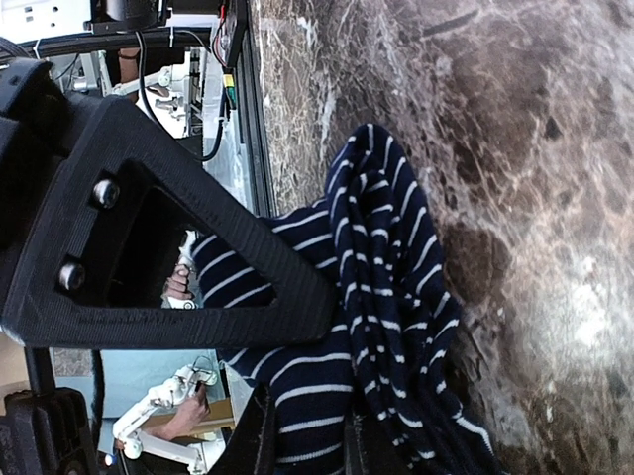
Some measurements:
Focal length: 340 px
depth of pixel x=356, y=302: 7.4 cm
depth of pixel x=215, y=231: 8.0 cm
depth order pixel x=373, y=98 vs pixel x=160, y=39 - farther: pixel x=160, y=39
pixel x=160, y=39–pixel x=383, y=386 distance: 67.9 cm
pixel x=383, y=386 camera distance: 6.8 cm
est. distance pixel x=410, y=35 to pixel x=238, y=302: 7.9 cm
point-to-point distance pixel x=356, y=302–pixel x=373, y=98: 5.6 cm
